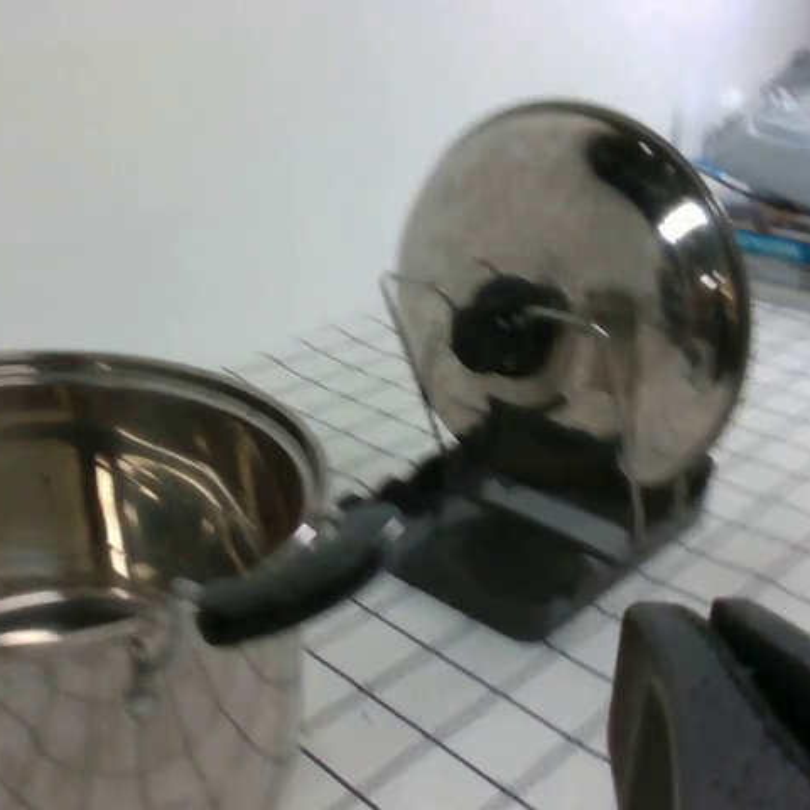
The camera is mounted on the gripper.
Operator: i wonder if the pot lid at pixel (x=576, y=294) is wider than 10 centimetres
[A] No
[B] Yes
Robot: [B] Yes
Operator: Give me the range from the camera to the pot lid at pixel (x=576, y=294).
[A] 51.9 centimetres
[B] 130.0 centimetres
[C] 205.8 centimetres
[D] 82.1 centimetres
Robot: [A] 51.9 centimetres
